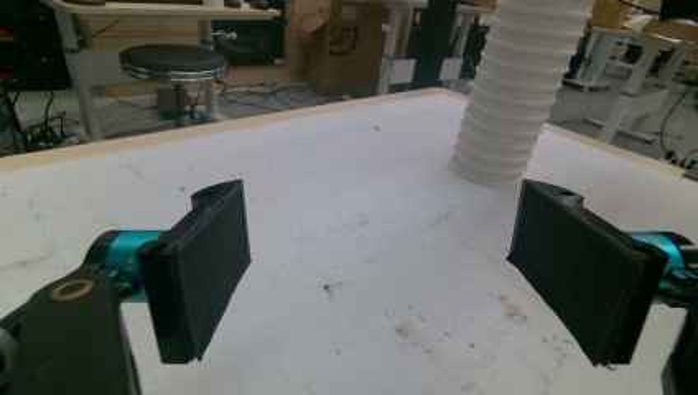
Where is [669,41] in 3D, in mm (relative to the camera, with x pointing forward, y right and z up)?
(2005, 1805, 878)

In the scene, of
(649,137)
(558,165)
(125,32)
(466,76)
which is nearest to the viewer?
(558,165)

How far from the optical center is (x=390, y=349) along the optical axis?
189mm

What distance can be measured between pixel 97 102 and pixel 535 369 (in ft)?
8.093

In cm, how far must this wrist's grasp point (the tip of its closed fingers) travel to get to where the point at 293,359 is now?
10.4

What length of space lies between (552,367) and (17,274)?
30.1 centimetres

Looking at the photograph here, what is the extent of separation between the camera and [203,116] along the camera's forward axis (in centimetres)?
194.1

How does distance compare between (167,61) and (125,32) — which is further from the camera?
(125,32)

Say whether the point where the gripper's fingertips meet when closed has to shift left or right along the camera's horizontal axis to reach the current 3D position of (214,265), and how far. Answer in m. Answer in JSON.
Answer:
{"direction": "left", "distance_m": 0.040}

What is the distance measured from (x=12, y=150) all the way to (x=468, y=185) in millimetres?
1611

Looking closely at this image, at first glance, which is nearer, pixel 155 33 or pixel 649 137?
pixel 155 33

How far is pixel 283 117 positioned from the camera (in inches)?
18.02

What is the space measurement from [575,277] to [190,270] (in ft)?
0.270

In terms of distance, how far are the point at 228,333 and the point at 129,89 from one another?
241.6 cm

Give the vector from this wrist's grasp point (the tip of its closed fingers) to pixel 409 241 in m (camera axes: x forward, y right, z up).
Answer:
(0.158, 0.036, -0.026)

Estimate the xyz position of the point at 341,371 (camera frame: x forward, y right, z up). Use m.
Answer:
(0.175, -0.004, -0.085)

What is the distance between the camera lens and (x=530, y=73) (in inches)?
12.08

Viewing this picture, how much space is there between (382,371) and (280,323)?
60 millimetres

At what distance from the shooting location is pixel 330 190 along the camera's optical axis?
1.050 ft

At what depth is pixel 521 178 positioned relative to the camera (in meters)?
0.376

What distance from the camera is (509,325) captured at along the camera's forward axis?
213 millimetres

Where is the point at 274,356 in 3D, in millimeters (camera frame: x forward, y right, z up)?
(178, -37, -79)

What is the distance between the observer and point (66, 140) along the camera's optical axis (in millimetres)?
1603

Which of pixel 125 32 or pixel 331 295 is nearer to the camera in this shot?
pixel 331 295

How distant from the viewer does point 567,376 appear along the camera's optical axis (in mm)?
189

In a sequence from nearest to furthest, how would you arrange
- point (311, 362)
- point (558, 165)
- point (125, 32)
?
point (311, 362) → point (558, 165) → point (125, 32)

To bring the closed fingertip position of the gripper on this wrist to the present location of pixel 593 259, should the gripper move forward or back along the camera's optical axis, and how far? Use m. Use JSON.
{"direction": "back", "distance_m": 0.040}
